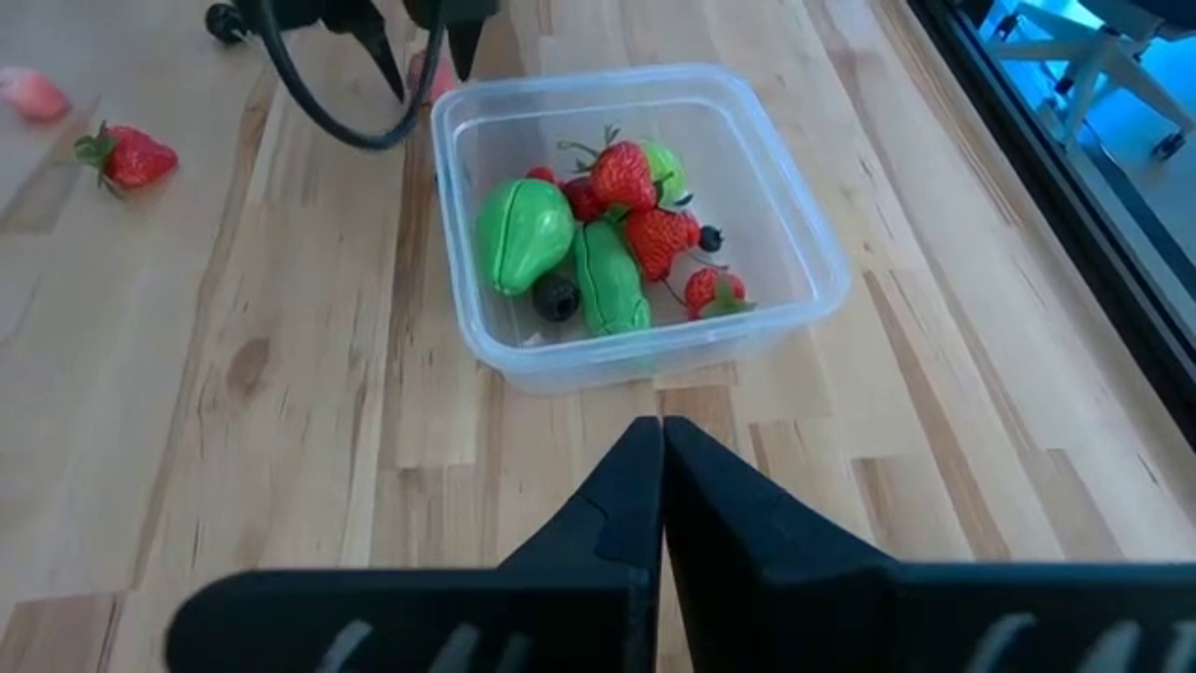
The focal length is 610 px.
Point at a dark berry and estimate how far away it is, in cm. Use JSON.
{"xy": [554, 290], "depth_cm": 31.5}
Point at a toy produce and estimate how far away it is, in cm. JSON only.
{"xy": [526, 217], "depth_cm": 30.2}
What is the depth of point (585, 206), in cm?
33.2
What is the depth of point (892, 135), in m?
0.43
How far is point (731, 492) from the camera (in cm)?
7.5
